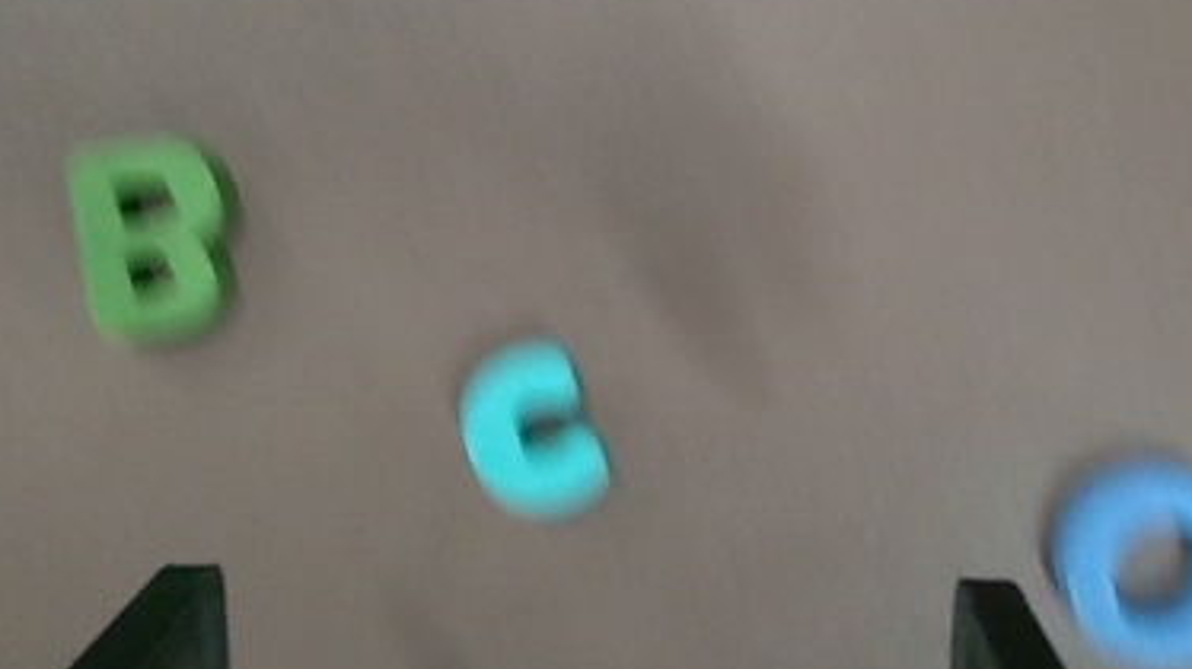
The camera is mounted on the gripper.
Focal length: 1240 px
Q: If the robot picked up the teal letter at pixel 537,457, would it need to carry it left or right to reach the small green letter at pixel 154,202?
1. left
2. right
A: 1
Q: Is the small green letter at pixel 154,202 less wide than 0.012 metres?
1. Yes
2. No
A: 2
Q: To put the teal letter at pixel 537,457 at the small green letter at pixel 154,202, which way in the frame must it move? Select up or down.
1. down
2. up
A: 2
